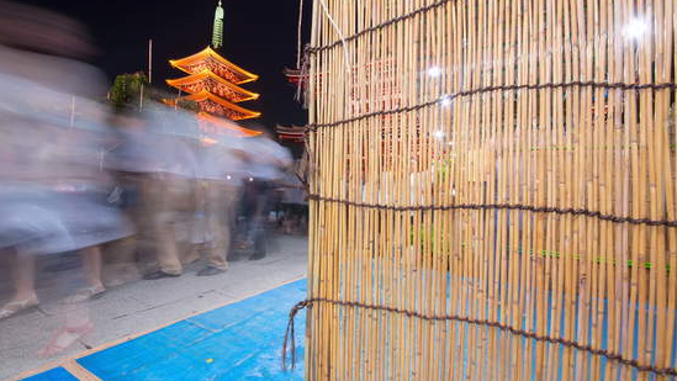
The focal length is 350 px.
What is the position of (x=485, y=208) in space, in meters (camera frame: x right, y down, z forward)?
(0.42, 0.05, 1.01)

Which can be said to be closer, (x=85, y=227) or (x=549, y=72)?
(x=549, y=72)

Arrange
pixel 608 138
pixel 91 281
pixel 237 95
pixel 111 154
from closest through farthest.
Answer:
pixel 608 138 < pixel 91 281 < pixel 111 154 < pixel 237 95

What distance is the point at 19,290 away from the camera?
3.03 metres

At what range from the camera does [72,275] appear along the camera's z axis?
4120mm

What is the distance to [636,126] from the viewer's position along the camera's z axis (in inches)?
33.7

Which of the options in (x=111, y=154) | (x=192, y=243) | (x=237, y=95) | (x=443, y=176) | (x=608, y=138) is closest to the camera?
(x=608, y=138)

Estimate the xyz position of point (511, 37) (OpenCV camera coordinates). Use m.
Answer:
(0.49, -0.43, 0.99)

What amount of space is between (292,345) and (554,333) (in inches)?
37.1

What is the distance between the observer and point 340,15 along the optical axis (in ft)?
4.30

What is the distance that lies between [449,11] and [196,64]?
25.4 m

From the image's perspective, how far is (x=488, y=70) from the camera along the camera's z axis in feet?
3.32

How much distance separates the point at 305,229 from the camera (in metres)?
10.2

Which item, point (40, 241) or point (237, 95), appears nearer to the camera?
point (40, 241)

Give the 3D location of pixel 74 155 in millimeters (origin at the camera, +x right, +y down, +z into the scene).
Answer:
(-2550, -336, 3324)

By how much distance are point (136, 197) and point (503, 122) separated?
4.90 metres

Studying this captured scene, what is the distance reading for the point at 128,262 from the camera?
4711 mm

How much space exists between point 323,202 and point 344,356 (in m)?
0.57

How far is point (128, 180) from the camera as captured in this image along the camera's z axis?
4.59 metres

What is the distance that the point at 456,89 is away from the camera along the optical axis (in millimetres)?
1061

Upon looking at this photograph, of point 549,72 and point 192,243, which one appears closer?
point 549,72

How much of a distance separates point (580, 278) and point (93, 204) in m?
4.47

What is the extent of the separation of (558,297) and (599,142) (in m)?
0.42
